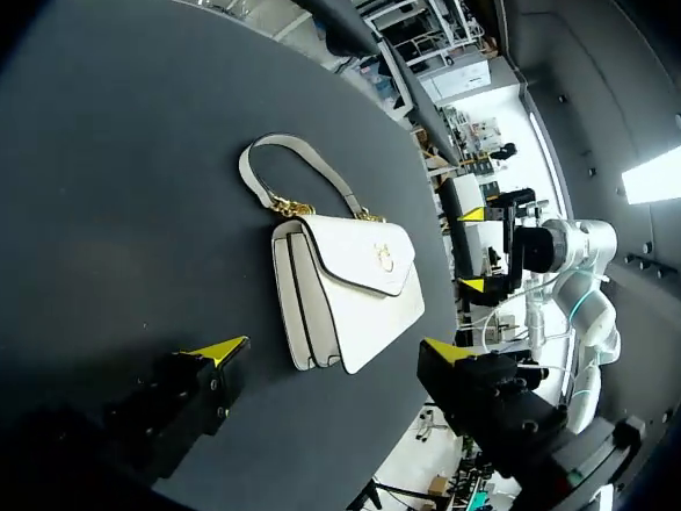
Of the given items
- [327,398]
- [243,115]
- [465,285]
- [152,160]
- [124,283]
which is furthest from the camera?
[465,285]

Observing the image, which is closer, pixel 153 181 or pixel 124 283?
pixel 124 283

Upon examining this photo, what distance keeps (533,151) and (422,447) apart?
5.714 metres

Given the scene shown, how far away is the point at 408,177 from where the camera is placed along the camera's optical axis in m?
0.602

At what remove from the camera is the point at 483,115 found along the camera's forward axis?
4.189 m

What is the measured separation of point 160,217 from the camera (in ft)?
0.457

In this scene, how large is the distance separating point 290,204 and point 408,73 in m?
1.816

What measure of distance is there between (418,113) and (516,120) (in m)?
4.842

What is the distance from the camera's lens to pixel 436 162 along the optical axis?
14.767 ft

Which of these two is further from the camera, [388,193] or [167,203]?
[388,193]

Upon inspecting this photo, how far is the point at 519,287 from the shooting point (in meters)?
0.318

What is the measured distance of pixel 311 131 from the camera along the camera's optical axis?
0.983 ft

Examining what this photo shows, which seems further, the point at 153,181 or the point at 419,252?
the point at 419,252

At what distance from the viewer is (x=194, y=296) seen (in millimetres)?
152

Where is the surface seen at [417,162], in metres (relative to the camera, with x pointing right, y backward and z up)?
(0.244, -0.715, 0.296)

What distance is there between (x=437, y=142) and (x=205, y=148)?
6.195ft

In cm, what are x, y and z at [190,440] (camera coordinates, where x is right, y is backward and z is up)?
(-4.4, -4.7, -5.5)

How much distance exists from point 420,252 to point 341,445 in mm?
429

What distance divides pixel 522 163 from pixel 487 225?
1658mm

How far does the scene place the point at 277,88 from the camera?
261 millimetres

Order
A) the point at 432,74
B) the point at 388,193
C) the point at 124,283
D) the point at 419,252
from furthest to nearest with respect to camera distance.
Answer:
the point at 432,74
the point at 419,252
the point at 388,193
the point at 124,283

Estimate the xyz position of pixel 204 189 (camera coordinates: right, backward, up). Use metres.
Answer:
(-0.109, -0.172, 0.053)

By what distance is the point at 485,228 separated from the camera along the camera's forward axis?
458.8 cm
